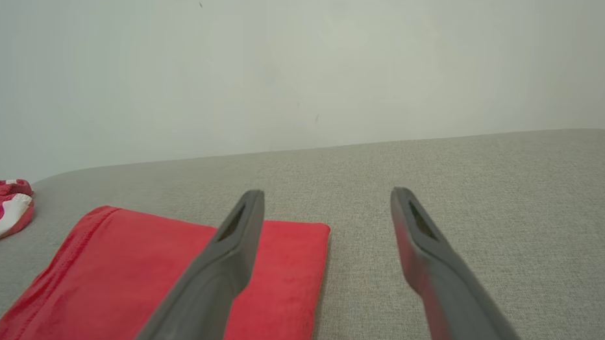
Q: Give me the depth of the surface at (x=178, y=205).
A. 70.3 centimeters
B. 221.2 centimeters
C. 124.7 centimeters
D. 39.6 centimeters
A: D. 39.6 centimeters
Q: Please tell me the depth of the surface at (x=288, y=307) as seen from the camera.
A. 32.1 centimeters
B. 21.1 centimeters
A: B. 21.1 centimeters
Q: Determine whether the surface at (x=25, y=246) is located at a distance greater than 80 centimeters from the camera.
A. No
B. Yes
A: A. No
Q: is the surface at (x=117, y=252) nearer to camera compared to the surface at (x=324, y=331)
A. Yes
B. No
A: B. No
